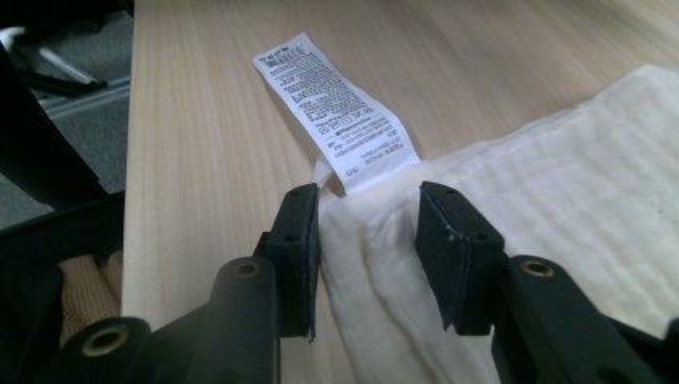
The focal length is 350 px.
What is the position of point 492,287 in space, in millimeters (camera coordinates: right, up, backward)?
(32, -19, -71)

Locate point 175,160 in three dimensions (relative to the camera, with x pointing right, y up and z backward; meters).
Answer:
(-0.066, 0.013, -0.140)

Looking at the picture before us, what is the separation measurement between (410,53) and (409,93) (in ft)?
0.08

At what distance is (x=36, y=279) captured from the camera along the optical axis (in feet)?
0.71

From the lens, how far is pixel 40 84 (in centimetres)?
118.8

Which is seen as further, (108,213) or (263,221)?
(108,213)

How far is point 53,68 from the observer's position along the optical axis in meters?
1.33

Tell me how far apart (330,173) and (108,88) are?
143.4cm

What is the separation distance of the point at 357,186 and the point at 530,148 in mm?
64

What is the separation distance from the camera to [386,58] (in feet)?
0.51

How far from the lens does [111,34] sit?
55.51 inches

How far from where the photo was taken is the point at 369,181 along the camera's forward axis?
0.12 m

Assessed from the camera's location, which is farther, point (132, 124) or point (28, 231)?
point (28, 231)

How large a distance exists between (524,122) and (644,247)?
55 millimetres

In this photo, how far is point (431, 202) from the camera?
0.286ft

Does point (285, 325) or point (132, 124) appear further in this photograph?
point (132, 124)

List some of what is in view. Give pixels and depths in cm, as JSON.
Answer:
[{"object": "towel", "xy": [559, 191], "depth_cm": 11.5}, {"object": "label", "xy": [335, 104], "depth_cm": 14.1}]

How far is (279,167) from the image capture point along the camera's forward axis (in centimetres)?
13.3
